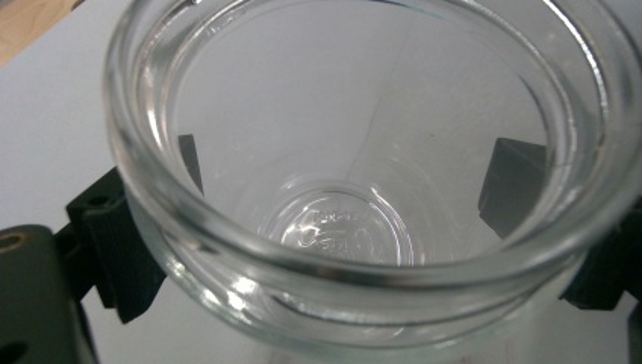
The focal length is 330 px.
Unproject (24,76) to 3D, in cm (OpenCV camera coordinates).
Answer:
(-23.4, -8.4, 25.8)

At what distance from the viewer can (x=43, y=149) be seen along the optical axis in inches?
8.97

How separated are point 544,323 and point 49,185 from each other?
1.031 feet

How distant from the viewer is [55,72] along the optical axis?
26.1 centimetres

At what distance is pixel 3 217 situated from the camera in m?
0.205

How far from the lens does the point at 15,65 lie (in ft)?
0.862

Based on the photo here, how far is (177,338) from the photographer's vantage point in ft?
0.571

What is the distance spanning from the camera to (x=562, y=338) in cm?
17.6

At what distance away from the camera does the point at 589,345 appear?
0.574 feet

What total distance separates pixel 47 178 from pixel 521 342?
30.7 cm

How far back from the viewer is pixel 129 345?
17.2 centimetres

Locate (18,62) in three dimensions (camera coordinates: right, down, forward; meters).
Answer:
(-0.245, -0.097, 0.265)

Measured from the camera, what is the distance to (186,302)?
183 millimetres

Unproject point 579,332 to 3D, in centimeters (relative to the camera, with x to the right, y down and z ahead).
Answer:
(14.1, 8.2, 17.8)
